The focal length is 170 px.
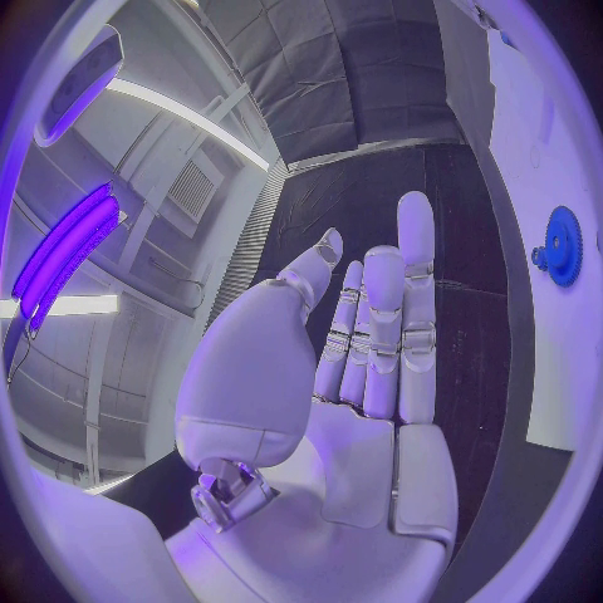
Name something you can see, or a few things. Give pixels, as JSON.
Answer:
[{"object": "gear", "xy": [562, 245]}]

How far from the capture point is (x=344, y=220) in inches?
35.74

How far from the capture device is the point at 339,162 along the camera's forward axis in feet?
3.421

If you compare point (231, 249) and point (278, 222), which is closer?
point (278, 222)

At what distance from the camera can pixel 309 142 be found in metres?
0.974

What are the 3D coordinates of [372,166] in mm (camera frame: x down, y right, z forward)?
(-675, 418, 885)

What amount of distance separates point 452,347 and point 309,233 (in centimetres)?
91.7

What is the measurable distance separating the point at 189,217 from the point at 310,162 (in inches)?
54.32

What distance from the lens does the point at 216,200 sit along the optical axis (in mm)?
1768

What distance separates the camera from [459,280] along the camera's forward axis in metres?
0.568

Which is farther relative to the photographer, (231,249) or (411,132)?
(231,249)

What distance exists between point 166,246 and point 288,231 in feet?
4.518

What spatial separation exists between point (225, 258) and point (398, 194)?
1565 mm

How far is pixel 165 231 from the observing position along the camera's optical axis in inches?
54.06

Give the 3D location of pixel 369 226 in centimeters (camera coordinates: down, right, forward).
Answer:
(-31.5, 33.6, 81.6)

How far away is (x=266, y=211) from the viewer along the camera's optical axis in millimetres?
1383

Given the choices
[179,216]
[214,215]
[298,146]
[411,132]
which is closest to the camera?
[411,132]

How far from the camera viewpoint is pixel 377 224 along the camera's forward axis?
31.29 inches
